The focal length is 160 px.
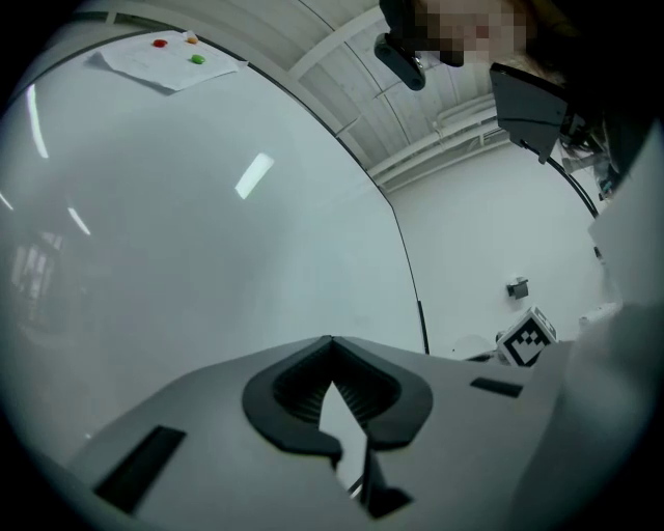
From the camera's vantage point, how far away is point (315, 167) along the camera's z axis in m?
0.300

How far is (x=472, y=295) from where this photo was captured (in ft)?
3.821

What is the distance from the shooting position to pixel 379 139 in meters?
1.574

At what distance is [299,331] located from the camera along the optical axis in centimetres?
16.4

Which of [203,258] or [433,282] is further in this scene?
[433,282]

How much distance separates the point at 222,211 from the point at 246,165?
3.12 inches

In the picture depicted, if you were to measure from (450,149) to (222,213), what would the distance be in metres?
2.561

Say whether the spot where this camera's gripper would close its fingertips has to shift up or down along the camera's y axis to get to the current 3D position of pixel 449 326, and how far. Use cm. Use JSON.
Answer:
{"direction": "down", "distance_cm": 56.6}

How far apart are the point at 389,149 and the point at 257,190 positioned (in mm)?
2244

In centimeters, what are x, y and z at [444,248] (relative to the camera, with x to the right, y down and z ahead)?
(119.9, -14.8, 143.8)

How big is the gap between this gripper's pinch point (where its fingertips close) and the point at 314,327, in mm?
83

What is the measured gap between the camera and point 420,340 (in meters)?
0.624

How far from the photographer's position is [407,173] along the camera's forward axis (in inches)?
72.02

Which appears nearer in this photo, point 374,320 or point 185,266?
point 185,266

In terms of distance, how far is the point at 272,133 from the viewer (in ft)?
0.713

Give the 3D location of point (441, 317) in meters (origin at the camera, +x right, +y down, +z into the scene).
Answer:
(1.090, 0.550, 1.309)

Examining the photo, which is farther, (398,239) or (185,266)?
(398,239)

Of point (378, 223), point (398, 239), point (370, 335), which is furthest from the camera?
point (398, 239)

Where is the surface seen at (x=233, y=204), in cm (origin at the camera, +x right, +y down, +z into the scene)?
(-10.0, -6.0, 14.1)

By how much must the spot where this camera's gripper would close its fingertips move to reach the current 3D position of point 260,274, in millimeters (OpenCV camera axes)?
(-78, -41, 38)

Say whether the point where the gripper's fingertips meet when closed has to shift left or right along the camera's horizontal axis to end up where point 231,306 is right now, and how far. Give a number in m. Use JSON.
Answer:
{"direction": "left", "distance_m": 0.092}

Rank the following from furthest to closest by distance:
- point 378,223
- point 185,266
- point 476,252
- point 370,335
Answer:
point 476,252
point 378,223
point 370,335
point 185,266

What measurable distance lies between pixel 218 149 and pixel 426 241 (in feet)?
6.181

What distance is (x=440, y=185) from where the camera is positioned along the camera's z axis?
1.575 m

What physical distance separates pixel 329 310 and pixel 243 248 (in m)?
0.138

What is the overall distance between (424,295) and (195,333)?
1.778 m

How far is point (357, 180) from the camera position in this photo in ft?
1.666
